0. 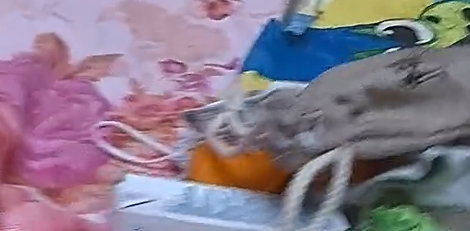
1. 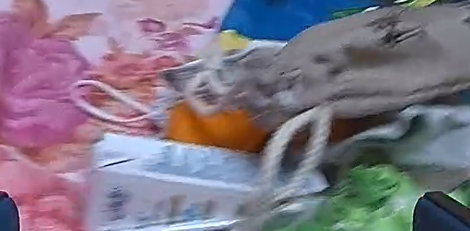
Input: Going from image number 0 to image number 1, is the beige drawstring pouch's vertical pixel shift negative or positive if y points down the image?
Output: Negative.
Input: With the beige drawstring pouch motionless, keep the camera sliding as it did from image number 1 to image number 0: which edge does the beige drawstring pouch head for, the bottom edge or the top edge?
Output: The bottom edge.
